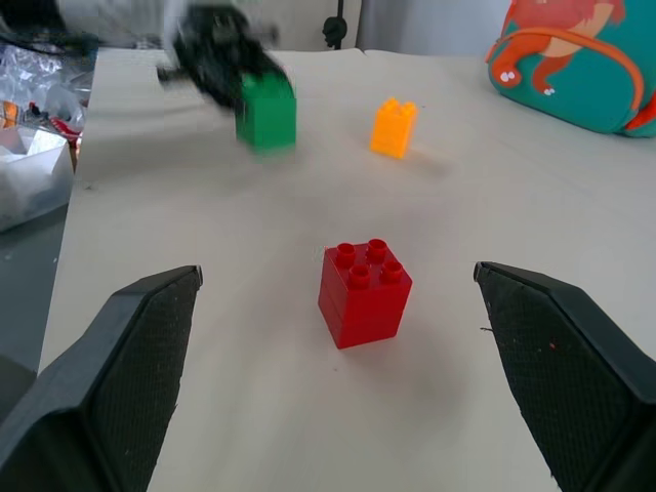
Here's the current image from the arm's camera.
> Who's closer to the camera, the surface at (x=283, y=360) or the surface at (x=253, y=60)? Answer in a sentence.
Out of the surface at (x=283, y=360) and the surface at (x=253, y=60), closest to the camera is the surface at (x=283, y=360).
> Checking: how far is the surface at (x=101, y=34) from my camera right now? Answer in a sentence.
The camera sees the surface at (x=101, y=34) at a depth of 331mm.
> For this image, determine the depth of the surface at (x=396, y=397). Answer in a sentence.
The z-distance from the camera to the surface at (x=396, y=397) is 175mm.
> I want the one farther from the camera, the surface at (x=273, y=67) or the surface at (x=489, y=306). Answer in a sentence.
Seen from the camera, of the surface at (x=273, y=67) and the surface at (x=489, y=306) the further one is the surface at (x=273, y=67).
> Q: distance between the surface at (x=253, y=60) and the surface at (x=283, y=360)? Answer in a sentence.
The surface at (x=283, y=360) lies at a distance from the surface at (x=253, y=60) of about 247mm.
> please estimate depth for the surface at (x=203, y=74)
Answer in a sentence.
The range from the camera to the surface at (x=203, y=74) is 323mm.
